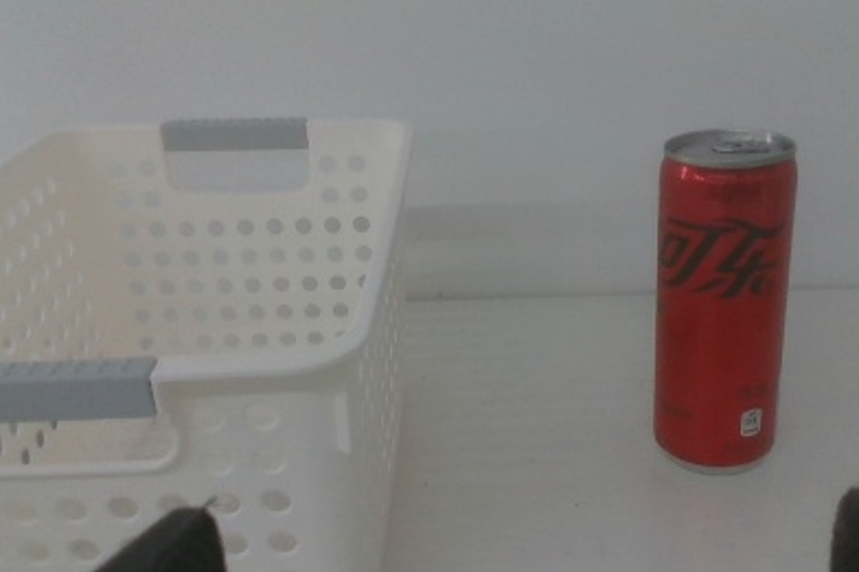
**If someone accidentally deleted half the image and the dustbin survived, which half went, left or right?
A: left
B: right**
B

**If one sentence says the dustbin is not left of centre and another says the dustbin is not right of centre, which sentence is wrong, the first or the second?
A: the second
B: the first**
B

